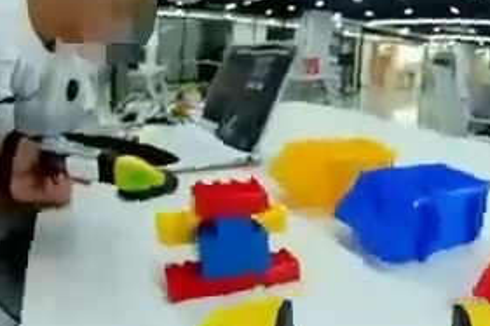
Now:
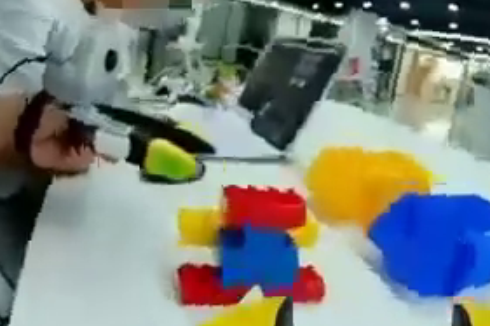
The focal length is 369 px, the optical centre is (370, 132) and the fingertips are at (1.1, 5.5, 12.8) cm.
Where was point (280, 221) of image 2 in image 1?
[244, 208]
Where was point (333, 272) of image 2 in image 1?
[307, 254]
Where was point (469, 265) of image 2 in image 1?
[435, 228]
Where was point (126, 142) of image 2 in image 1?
[95, 163]
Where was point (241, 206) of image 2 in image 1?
[207, 200]
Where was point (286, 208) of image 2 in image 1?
[249, 196]
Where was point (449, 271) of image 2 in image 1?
[417, 236]
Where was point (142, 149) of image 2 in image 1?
[109, 166]
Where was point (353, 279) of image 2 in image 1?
[326, 258]
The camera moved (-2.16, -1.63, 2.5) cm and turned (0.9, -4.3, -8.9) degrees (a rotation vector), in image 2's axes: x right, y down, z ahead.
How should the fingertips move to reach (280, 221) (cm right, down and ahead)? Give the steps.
Same point in image 1: (244, 208)
Lens distortion: small
With the camera's turn undone = (244, 208) rotated by (-0.9, 4.3, 8.9) degrees = (263, 194)
Parallax in y = 194 - 221 = -27 px
Pixels from centre = 194 - 132 = 62 px
Depth = (focal length * move down - pixels from centre * move ahead) / parallax = (369 * (-1.63) - 62 * 2.5) / (-27) = (-601.47 - 155) / (-27) = -756.47 / (-27) = 28.0 cm
Right of the camera: about -7.1 cm
Down from the camera: about 7.0 cm
Offset = (right, down, depth) - fingertips = (-7.1, 7.0, 28.0) - (1.1, 5.5, 12.8) = (-8.2, 1.5, 15.2) cm
If I closed now, would that point be between the fingertips? no
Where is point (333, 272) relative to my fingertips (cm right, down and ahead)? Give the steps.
Same point in image 1: (307, 254)
Lens distortion: too large to triangulate
Depth by eye: about 36.4 cm
Right of the camera: about -3.8 cm
Down from the camera: about 14.6 cm
Offset = (right, down, depth) - fingertips = (-3.8, 14.6, 36.4) - (1.1, 5.5, 12.8) = (-4.9, 9.1, 23.6) cm
If I closed now, would that point be between the fingertips? no
